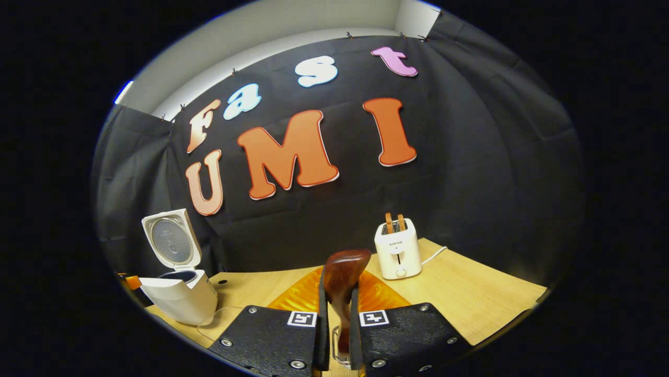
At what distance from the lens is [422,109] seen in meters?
0.531

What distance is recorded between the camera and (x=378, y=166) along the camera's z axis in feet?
1.886

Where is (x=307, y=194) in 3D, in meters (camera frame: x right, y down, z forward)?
(-0.103, 0.009, 0.594)

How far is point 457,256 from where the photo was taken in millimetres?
413

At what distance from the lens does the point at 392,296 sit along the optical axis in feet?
0.272

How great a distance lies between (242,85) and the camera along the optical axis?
62.2cm

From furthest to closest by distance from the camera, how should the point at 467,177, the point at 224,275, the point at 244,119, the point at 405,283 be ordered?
the point at 224,275, the point at 244,119, the point at 467,177, the point at 405,283

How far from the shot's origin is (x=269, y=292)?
19.10 inches

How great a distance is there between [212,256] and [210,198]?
44.2 cm

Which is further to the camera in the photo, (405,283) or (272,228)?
(272,228)

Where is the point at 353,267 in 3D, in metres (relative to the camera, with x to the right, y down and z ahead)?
(0.011, 0.051, 0.092)

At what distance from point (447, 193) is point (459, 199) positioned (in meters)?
0.060

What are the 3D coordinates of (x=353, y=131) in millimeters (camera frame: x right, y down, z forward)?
(63, -244, 557)

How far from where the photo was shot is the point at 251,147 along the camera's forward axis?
1.882 ft

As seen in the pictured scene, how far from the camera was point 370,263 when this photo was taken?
579 millimetres

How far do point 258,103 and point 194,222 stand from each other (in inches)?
31.24

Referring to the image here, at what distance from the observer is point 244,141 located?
1.877 feet

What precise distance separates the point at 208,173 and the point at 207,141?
199mm

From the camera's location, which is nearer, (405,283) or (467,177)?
(405,283)

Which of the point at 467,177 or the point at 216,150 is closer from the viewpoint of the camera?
the point at 467,177

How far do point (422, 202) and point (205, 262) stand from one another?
3.927 ft

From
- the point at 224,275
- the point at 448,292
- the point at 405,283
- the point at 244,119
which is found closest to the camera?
the point at 448,292

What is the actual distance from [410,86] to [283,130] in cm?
57.2
